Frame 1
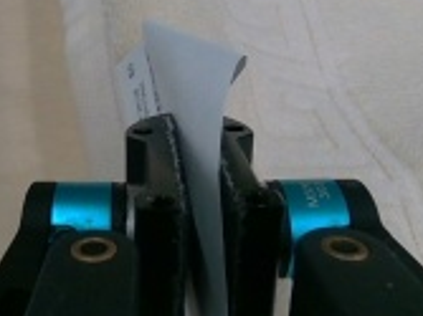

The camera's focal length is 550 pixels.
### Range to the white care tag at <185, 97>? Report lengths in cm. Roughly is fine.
11 centimeters

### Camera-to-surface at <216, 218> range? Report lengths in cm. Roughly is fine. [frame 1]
9 centimeters

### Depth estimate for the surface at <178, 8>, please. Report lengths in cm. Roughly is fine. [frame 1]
23 centimeters

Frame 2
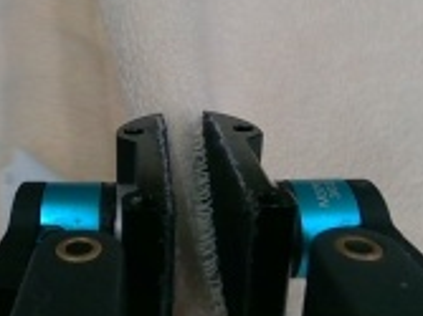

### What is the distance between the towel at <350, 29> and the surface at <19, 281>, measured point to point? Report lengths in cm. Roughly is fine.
19 centimeters

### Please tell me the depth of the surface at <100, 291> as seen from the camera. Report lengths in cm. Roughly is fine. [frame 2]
6 centimeters

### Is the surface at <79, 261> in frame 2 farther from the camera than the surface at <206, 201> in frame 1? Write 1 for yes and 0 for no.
0

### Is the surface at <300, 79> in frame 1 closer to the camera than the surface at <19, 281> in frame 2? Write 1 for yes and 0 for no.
0

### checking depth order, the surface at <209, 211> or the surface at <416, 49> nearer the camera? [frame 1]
The surface at <209, 211>

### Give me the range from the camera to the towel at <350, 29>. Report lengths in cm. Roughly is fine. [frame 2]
22 centimeters

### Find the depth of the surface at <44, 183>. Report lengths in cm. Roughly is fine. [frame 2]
8 centimeters

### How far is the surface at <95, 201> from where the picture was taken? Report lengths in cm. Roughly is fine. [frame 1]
9 centimeters

